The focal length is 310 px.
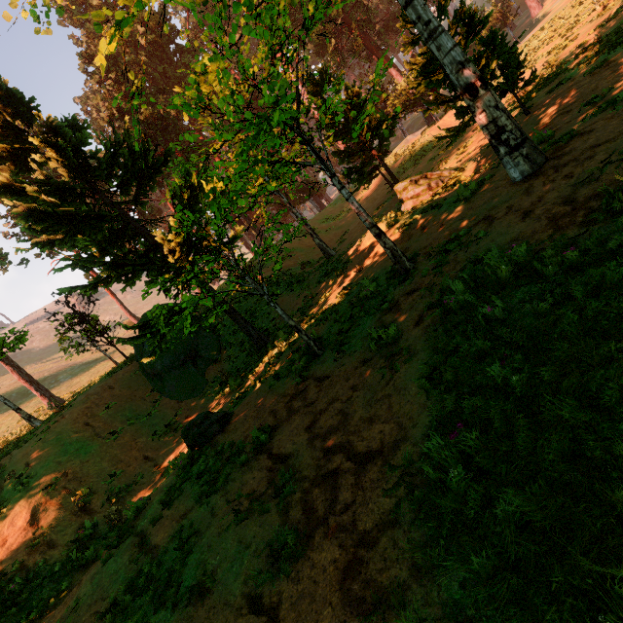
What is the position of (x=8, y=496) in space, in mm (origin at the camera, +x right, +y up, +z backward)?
(-10693, -6539, -10984)

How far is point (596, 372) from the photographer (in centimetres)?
294

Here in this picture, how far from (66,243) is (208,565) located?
13008mm

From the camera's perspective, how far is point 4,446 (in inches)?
858

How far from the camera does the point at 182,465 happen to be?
7.81 meters

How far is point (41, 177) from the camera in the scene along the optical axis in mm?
10250

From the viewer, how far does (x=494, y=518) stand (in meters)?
2.65

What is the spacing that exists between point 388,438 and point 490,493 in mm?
1793

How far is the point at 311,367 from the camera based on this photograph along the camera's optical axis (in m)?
8.40

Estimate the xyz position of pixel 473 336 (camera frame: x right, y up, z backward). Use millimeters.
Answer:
(2390, -366, -4594)

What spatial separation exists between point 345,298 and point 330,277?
4.31m

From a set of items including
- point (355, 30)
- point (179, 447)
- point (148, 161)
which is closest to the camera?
point (148, 161)

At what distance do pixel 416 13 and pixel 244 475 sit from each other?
10.4 metres

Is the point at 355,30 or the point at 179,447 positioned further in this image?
the point at 355,30

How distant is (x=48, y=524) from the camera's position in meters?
9.71

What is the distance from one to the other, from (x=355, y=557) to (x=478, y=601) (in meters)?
1.44

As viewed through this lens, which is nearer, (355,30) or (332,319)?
(332,319)

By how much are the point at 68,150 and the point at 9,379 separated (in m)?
56.7

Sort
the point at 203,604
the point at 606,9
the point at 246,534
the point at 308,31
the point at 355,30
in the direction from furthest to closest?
1. the point at 355,30
2. the point at 606,9
3. the point at 308,31
4. the point at 246,534
5. the point at 203,604

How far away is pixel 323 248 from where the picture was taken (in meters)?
20.4

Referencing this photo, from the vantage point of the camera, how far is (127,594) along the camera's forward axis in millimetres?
5090

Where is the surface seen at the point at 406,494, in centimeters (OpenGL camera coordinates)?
(107, -206, -350)

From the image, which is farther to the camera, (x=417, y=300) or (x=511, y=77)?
(x=511, y=77)
